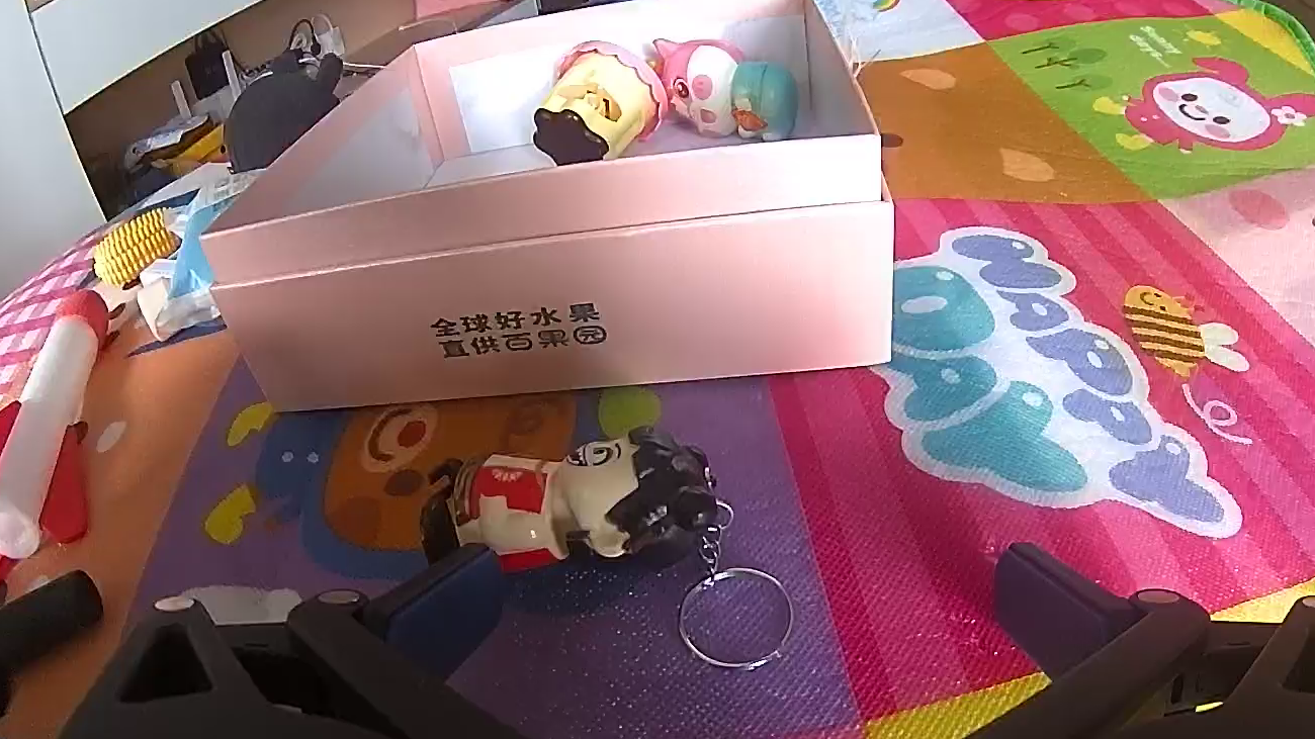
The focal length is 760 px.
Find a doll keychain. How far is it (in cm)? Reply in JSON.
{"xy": [749, 595], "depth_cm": 15.7}
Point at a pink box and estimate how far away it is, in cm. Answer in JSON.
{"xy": [418, 216], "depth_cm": 17.5}
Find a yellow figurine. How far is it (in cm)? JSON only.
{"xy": [609, 97], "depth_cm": 30.5}
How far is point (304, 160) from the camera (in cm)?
23.1
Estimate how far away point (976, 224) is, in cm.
27.6
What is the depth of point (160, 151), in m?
1.10
